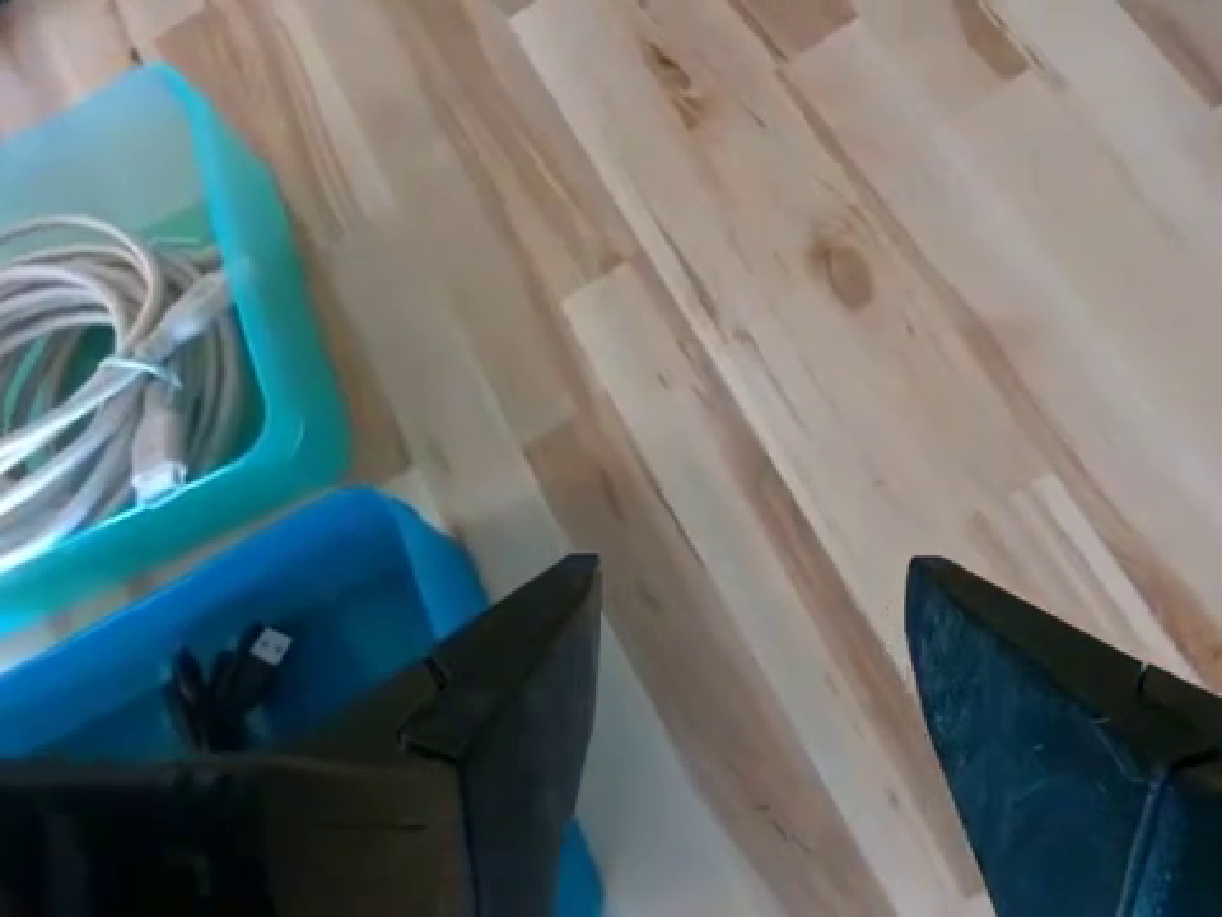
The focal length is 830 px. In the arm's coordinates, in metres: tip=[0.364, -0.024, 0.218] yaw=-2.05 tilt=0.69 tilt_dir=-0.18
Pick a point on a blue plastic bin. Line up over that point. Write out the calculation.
Blue plastic bin: at (136, 161)
Going straight down, the gripper lands at: (856, 681)
Offset right in the picture ≈ -0.315 m
Offset up in the picture ≈ 0.239 m
Picture right, in the arm's axes = (cos(yaw), sin(yaw)) = (cos(-2.05), sin(-2.05)) = (-0.461, -0.887)
Picture up, in the arm's axes = (-sin(yaw), cos(yaw)) = (0.887, -0.461)
Move = offset right * picture right + offset up * picture up = -0.315 * (-0.461, -0.887) + 0.239 * (0.887, -0.461) = (0.357, 0.169) m
New position = tip + move = (0.364, -0.024) + (0.357, 0.169) = (0.721, 0.145) m
Length of the move = sqrt(0.357^2 + 0.169^2) = 0.395 m
Lined up before moving (within 0.02 m)? 0.395 >= 0.02, so no
